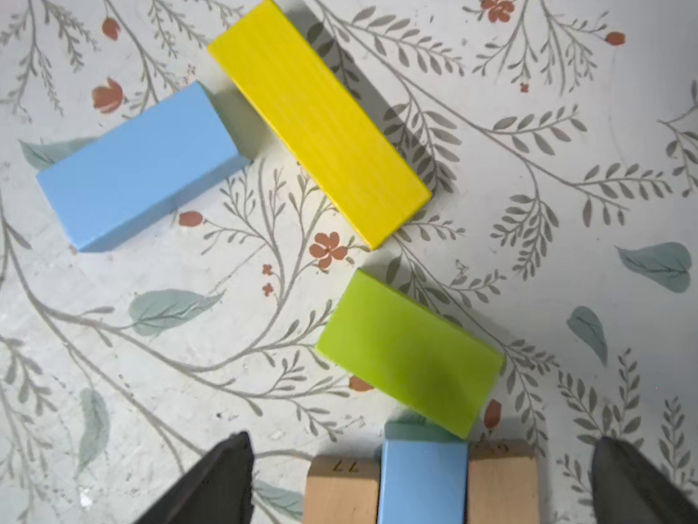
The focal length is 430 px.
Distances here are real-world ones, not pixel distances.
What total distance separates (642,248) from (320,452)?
145 mm

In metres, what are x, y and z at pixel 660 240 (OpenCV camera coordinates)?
(0.126, -0.008, 0.155)

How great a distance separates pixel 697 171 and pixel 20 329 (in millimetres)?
263

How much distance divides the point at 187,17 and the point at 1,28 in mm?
66

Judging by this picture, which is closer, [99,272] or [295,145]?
[295,145]

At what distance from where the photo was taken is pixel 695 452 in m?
0.15

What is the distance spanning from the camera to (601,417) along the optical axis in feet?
0.52

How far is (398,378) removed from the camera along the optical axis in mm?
153

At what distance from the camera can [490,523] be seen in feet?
0.50

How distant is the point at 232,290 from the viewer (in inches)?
6.78

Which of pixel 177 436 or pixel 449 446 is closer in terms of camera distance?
pixel 449 446

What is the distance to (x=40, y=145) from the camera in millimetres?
179

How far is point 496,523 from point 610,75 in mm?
165

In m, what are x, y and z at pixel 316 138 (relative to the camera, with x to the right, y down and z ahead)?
(-0.010, -0.041, 0.154)

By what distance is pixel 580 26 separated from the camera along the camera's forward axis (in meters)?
0.16

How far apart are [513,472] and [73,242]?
6.51 inches

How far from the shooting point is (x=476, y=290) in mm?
164

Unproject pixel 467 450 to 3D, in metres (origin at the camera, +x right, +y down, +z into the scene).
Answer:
(0.042, 0.060, 0.152)

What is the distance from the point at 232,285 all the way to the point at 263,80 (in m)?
0.07

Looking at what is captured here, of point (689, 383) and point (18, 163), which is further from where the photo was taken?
point (18, 163)

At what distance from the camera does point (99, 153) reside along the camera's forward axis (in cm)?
16.1
